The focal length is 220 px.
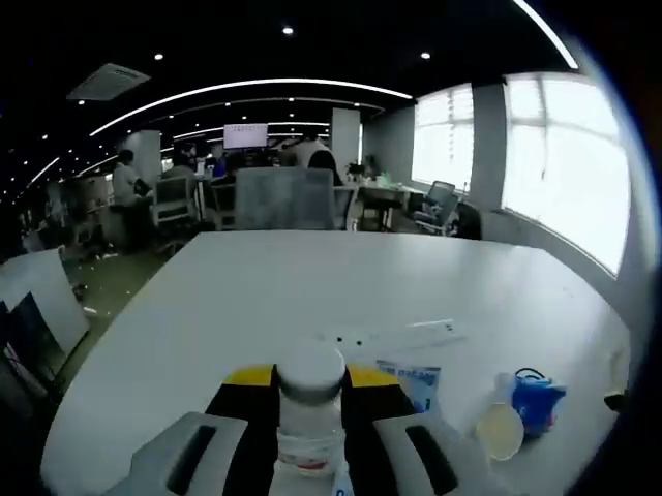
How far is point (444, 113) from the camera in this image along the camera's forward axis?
2.591 m

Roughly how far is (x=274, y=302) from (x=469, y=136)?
3358 millimetres

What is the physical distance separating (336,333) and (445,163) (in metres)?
3.593

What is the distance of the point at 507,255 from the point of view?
0.674m

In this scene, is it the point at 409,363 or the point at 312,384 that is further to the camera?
the point at 409,363

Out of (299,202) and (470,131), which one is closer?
(299,202)

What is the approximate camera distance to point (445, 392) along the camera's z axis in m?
0.241

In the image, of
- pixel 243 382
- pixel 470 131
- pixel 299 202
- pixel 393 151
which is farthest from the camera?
pixel 393 151

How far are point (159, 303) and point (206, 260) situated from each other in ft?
0.711

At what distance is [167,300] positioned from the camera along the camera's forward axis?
0.418 metres

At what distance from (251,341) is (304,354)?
0.281 meters

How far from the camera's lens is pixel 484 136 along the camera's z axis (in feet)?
6.074

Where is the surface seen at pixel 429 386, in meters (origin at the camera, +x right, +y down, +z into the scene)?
(0.148, 0.169, 0.239)

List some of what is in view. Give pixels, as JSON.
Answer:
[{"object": "clear water bottle", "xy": [309, 434]}, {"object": "cup", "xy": [500, 429]}]

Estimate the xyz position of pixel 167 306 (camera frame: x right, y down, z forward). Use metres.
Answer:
(-0.346, 0.098, 0.400)

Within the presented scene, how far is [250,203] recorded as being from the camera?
0.982 metres

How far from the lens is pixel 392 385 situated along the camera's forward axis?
0.266 ft

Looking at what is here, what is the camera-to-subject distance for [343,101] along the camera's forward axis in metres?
4.151
